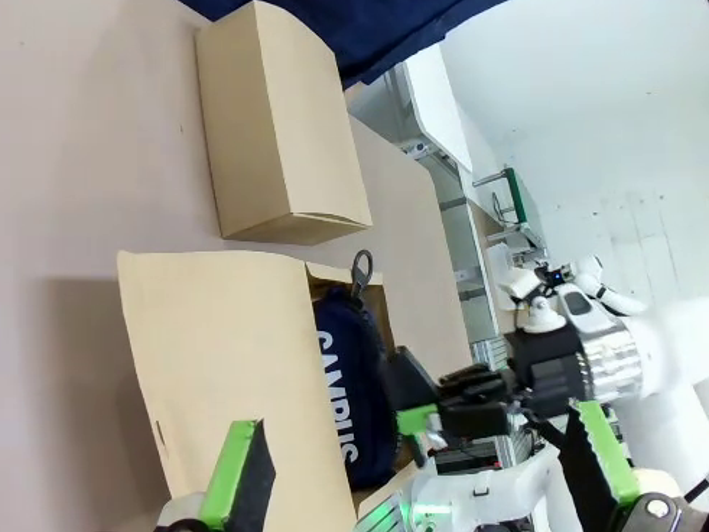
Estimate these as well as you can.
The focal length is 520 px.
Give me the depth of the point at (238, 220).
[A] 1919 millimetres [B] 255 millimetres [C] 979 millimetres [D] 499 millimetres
D
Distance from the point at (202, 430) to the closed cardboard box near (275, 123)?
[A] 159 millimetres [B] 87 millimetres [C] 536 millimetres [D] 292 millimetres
D
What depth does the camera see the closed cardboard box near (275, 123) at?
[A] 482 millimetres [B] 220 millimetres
A
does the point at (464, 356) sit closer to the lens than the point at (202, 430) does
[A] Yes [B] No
B
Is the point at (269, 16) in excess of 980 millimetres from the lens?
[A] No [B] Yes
A
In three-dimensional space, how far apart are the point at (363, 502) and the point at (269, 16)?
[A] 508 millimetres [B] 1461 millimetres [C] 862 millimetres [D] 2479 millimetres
A
